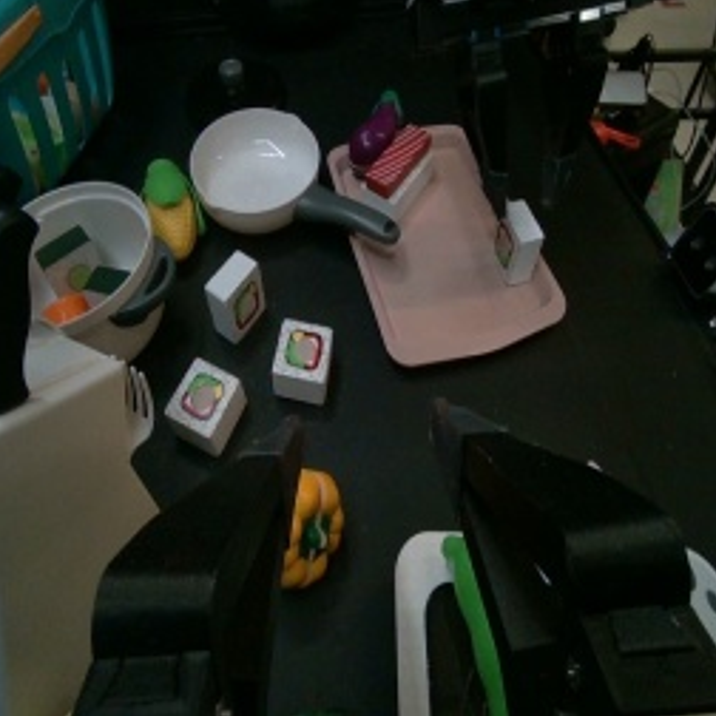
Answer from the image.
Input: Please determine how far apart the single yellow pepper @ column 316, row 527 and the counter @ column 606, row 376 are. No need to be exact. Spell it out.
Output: Ten inches.
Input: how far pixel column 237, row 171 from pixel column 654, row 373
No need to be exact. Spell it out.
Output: Seventeen inches.
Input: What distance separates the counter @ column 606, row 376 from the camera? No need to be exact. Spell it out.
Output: Fifteen inches.
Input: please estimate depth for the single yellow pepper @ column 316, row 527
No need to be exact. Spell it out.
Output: Eleven inches.
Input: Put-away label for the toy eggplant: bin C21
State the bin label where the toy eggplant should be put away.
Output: C21
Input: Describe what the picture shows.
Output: A robot gripper is over a black surface holding toy vegetables, a white frying pan, a pot, a pink tray and several small white blocks with sushi-like pictures.
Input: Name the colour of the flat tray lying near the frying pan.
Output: Pink
